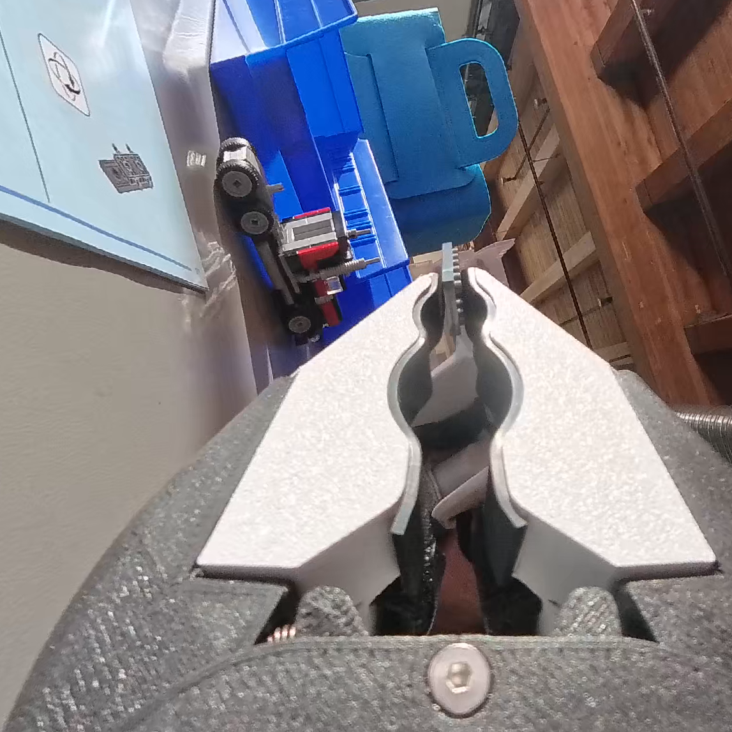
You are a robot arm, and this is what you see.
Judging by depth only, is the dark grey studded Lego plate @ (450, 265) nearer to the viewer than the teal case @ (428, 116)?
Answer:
yes
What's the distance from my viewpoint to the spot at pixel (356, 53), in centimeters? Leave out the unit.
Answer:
71.2
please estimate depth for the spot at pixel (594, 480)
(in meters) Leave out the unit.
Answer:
0.071
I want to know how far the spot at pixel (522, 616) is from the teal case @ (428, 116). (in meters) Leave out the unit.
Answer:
0.662
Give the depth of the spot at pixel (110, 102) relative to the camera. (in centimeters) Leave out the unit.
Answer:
17.6
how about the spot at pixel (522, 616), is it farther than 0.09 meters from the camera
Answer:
yes
